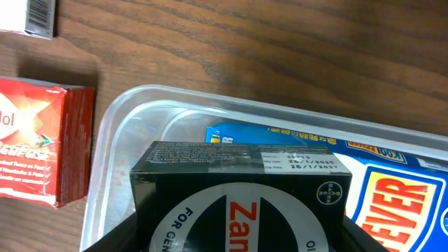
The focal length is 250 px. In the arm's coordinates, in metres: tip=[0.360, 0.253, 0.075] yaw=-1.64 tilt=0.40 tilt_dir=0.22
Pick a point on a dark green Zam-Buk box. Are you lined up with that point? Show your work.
Dark green Zam-Buk box: at (239, 205)
Spot straight below the gripper: (240, 226)
Offset right in the picture ≈ 0.003 m
Offset up in the picture ≈ 0.016 m
Picture right, in the arm's axes = (cos(yaw), sin(yaw)) = (cos(-1.64), sin(-1.64)) = (-0.069, -0.998)
Picture up, in the arm's axes = (-sin(yaw), cos(yaw)) = (0.998, -0.069)
Move = offset right × picture right + offset up × picture up = 0.003 × (-0.069, -0.998) + 0.016 × (0.998, -0.069) = (0.016, -0.004) m
Goal = tip + move = (0.360, 0.253) + (0.016, -0.004) = (0.376, 0.249) m
Distance to move = √(0.016² + (-0.004)²) = 0.016 m
Lined up (within 0.02 m)? 0.016 < 0.02, so yes
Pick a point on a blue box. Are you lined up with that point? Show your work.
Blue box: at (414, 193)
Spot straight below the gripper: (240, 226)
Offset right in the picture ≈ 0.090 m
Offset up in the picture ≈ 0.002 m
Picture right, in the arm's axes = (cos(yaw), sin(yaw)) = (cos(-1.64), sin(-1.64)) = (-0.069, -0.998)
Picture up, in the arm's axes = (-sin(yaw), cos(yaw)) = (0.998, -0.069)
Move = offset right × picture right + offset up × picture up = 0.090 × (-0.069, -0.998) + 0.002 × (0.998, -0.069) = (-0.004, -0.090) m
Goal = tip + move = (0.360, 0.253) + (-0.004, -0.090) = (0.356, 0.163) m
Distance to move = √((-0.004)² + (-0.090)²) = 0.090 m
Lined up (within 0.02 m)? 0.090 ≥ 0.02, so no
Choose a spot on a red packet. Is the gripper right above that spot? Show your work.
Red packet: at (38, 145)
Spot straight below the gripper: (240, 226)
Offset right in the picture ≈ -0.141 m
Offset up in the picture ≈ 0.024 m
Picture right, in the arm's axes = (cos(yaw), sin(yaw)) = (cos(-1.64), sin(-1.64)) = (-0.069, -0.998)
Picture up, in the arm's axes = (-sin(yaw), cos(yaw)) = (0.998, -0.069)
Move = offset right × picture right + offset up × picture up = -0.141 × (-0.069, -0.998) + 0.024 × (0.998, -0.069) = (0.034, 0.139) m
Goal = tip + move = (0.360, 0.253) + (0.034, 0.139) = (0.394, 0.392) m
Distance to move = √(0.034² + 0.139²) = 0.143 m
Lined up (within 0.02 m)? 0.143 ≥ 0.02, so no
